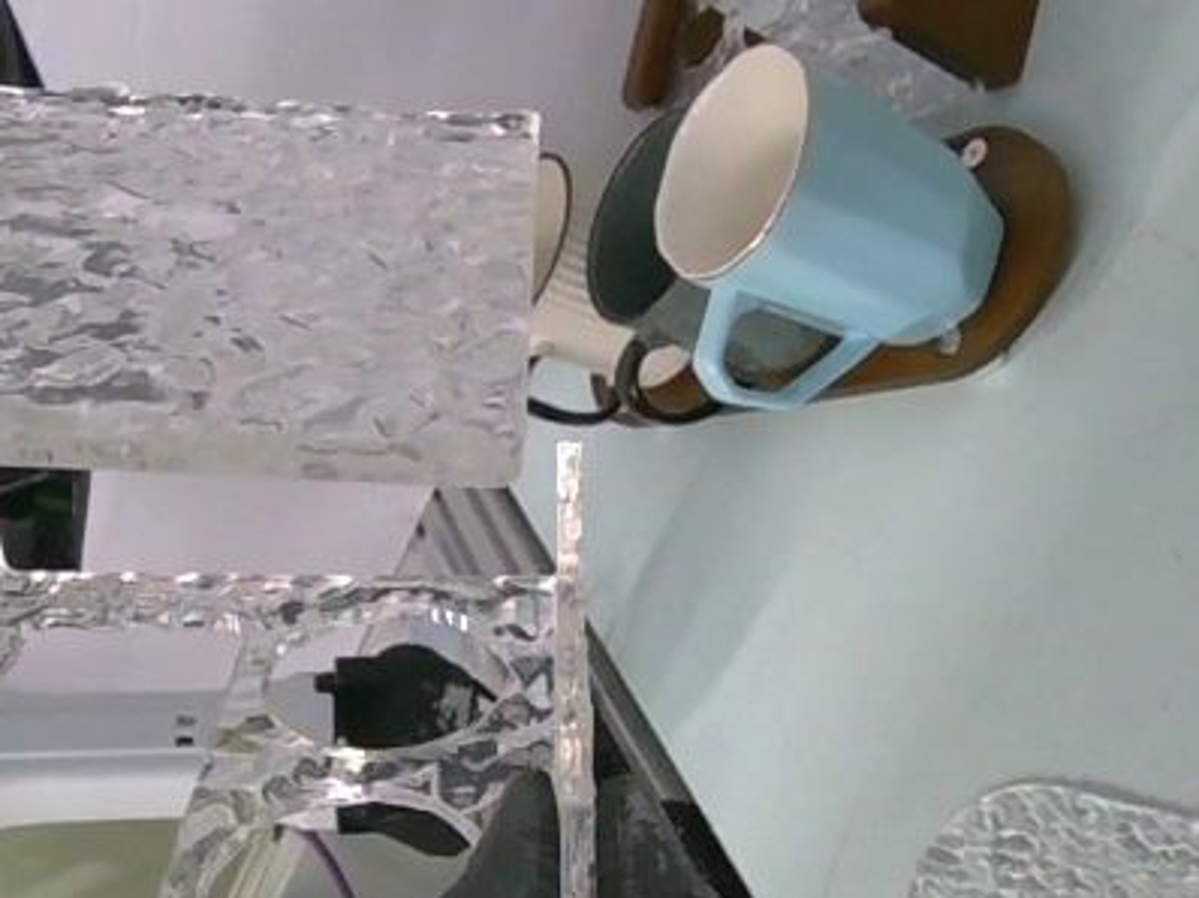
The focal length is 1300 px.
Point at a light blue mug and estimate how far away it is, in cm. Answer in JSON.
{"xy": [829, 221], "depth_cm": 43.0}
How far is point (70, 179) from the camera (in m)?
0.152
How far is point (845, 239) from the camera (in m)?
0.437
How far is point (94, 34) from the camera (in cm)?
68.4
